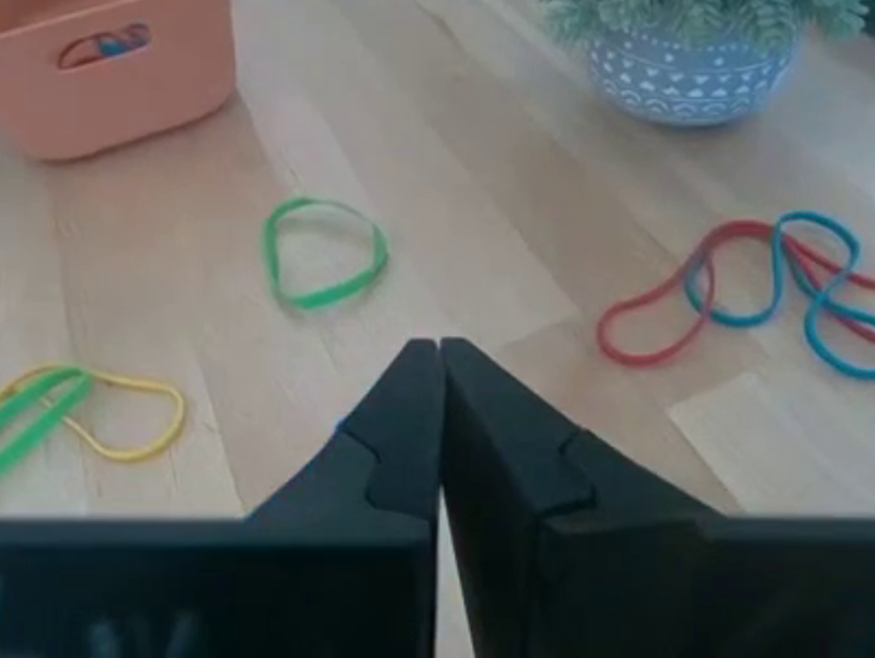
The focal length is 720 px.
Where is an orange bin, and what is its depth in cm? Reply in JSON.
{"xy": [91, 56], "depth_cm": 32.7}
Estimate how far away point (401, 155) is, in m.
0.351
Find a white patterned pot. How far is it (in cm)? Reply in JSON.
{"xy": [680, 84], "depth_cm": 31.1}
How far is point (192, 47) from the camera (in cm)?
34.4
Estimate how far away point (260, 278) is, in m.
0.302
